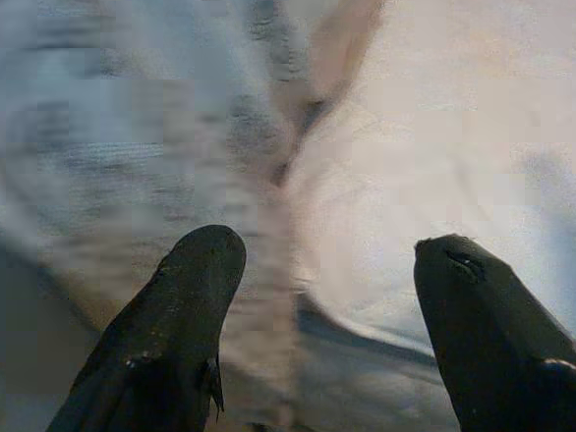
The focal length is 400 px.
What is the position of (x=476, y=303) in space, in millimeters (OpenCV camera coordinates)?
(34, 16, 71)

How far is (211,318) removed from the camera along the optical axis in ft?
0.252

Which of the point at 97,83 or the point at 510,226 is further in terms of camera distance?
the point at 510,226

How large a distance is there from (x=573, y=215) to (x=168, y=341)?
1.292 ft

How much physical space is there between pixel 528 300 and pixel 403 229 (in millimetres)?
288

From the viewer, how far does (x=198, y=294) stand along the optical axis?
0.233 ft

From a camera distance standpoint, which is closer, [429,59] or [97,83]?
[97,83]

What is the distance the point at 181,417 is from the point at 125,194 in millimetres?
121

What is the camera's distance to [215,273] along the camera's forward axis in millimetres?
83

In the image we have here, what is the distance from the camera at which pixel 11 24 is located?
0.446ft

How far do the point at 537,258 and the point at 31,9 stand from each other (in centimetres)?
36.5

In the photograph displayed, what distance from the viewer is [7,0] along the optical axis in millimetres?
135

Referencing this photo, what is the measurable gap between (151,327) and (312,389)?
0.385 m

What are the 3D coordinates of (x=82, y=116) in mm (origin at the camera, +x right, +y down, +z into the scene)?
(-79, -38, 153)

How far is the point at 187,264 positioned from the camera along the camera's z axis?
80 mm

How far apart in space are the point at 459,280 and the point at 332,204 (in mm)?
299

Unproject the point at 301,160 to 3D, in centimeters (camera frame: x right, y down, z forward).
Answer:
(1.3, -5.8, 42.0)

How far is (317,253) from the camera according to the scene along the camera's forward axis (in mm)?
340

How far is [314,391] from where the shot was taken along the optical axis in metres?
0.412

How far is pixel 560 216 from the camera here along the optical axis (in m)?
0.347

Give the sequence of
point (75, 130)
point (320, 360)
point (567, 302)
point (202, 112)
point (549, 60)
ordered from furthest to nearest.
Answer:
point (549, 60)
point (320, 360)
point (567, 302)
point (202, 112)
point (75, 130)

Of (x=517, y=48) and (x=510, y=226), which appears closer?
(x=510, y=226)

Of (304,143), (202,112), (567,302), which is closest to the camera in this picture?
(202,112)
